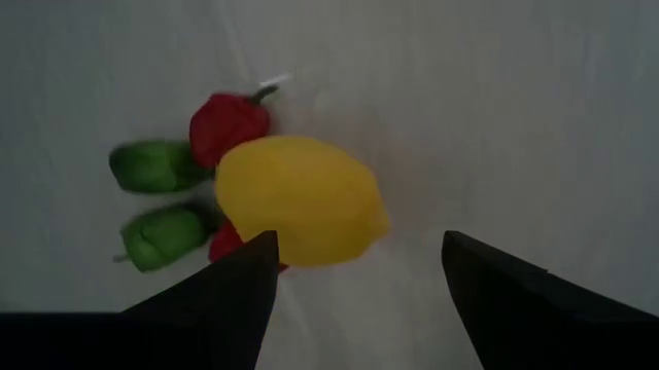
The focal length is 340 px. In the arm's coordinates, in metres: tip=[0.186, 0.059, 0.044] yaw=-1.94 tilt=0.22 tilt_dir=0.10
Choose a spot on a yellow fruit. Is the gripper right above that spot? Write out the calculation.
Yellow fruit: pixel (299, 200)
Spot straight below the gripper: (365, 228)
Offset right in the picture ≈ -0.025 m
Offset up in the picture ≈ 0.011 m
Picture right, in the arm's axes = (cos(yaw), sin(yaw)) = (cos(-1.94), sin(-1.94)) = (-0.361, -0.933)
Picture up, in the arm's axes = (-sin(yaw), cos(yaw)) = (0.933, -0.361)
Move = offset right · picture right + offset up · picture up = -0.025 · (-0.361, -0.933) + 0.011 · (0.933, -0.361) = (0.019, 0.019) m
Goal = tip + move = (0.186, 0.059) + (0.019, 0.019) = (0.205, 0.078) m
Length of the move = √(0.019² + 0.019²) = 0.027 m
Lined up (within 0.02 m)? 0.027 ≥ 0.02, so no
